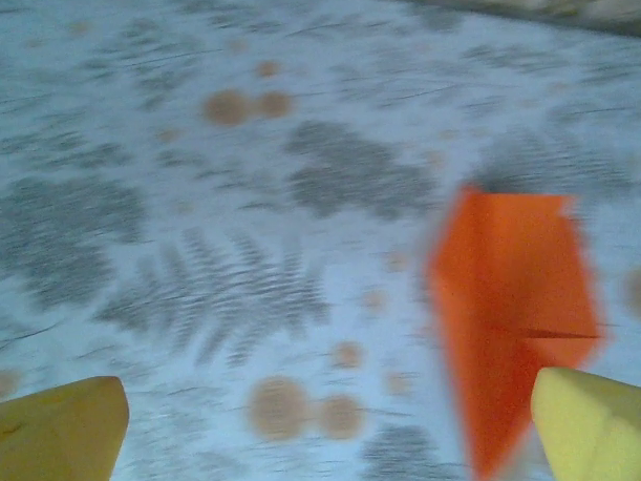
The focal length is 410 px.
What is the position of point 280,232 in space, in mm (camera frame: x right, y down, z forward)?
(-30, -6, 308)

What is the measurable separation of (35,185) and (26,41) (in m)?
0.15

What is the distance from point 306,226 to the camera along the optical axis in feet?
1.02

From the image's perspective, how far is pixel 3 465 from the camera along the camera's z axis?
2.40 inches

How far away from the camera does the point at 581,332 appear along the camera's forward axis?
11.24 inches

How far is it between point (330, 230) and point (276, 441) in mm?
150

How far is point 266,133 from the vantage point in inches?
13.31

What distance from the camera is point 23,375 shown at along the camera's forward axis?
0.854 ft

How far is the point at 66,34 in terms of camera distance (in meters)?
0.36

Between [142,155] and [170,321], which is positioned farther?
[142,155]

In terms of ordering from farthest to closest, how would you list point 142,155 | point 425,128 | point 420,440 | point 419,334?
1. point 425,128
2. point 142,155
3. point 419,334
4. point 420,440

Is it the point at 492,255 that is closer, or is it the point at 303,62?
the point at 492,255

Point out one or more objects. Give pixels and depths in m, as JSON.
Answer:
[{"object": "plane", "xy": [511, 306], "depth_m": 0.290}]

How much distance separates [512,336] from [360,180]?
160 millimetres

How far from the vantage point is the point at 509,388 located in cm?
26.7

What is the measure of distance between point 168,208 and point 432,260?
0.20m

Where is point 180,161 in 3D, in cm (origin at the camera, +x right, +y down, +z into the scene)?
(-11.1, -6.3, 32.4)

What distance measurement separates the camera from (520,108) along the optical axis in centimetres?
36.6
